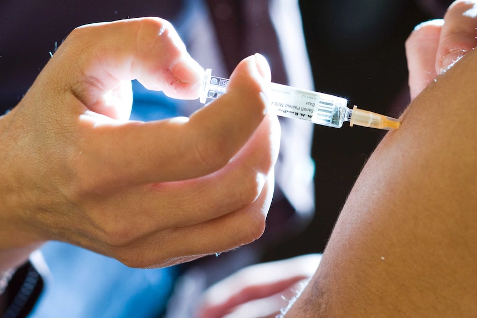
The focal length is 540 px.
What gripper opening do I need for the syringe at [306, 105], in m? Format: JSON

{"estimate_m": 0.011}

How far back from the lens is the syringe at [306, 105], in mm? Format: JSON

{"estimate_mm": 212}

